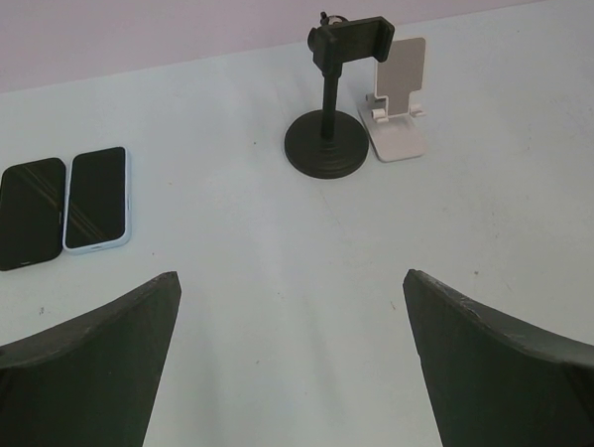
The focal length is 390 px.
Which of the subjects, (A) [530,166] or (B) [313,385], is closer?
(B) [313,385]

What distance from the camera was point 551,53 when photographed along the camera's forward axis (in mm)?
622

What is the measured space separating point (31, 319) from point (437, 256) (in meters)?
0.447

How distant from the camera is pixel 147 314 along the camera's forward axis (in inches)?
4.57

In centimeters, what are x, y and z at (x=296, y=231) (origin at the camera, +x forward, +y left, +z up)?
(45.7, 0.1, -1.0)

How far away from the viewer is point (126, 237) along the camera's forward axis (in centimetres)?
44.8

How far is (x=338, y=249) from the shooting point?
0.444 meters

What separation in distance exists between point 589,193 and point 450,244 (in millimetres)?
202

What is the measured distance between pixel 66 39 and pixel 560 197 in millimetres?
695

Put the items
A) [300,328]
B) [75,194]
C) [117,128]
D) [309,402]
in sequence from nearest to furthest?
[309,402] < [300,328] < [75,194] < [117,128]

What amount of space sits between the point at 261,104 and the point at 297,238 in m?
0.229

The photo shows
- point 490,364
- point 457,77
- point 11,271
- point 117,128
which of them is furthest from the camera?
point 457,77

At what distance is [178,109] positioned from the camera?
22.21 inches

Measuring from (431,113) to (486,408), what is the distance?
531mm

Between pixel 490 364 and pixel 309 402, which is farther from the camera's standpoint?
pixel 309 402

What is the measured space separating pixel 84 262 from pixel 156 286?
0.371 meters

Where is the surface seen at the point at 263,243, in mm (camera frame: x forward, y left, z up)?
(450, 39, -24)

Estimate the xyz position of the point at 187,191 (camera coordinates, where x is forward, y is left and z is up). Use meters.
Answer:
(0.489, 0.138, 0.040)

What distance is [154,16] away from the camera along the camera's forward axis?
1.803ft

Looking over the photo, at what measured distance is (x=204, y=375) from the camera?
375mm

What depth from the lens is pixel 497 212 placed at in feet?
1.536

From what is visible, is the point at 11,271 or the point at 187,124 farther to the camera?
the point at 187,124

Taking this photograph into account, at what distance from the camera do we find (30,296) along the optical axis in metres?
0.417
